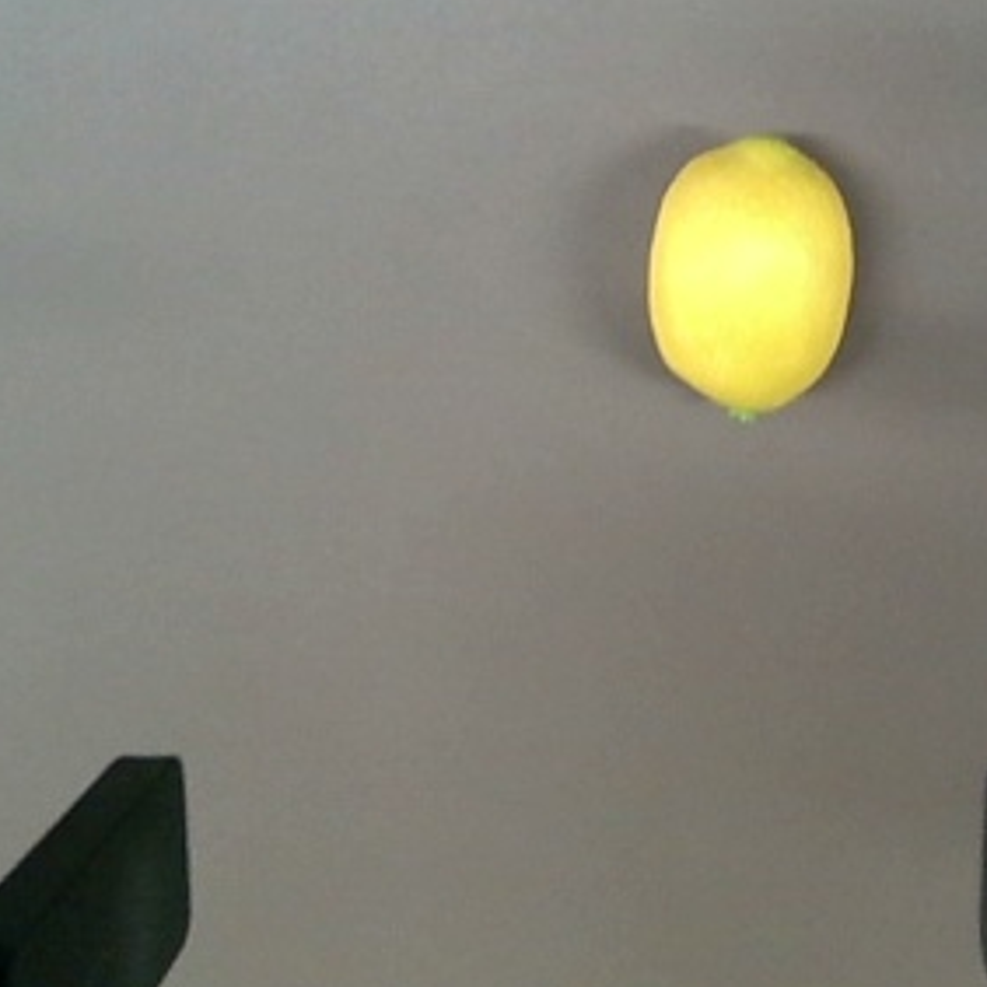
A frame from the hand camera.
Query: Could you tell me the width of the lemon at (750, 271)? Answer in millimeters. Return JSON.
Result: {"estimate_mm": 61}
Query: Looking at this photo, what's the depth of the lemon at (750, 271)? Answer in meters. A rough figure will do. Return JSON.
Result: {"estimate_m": 0.40}
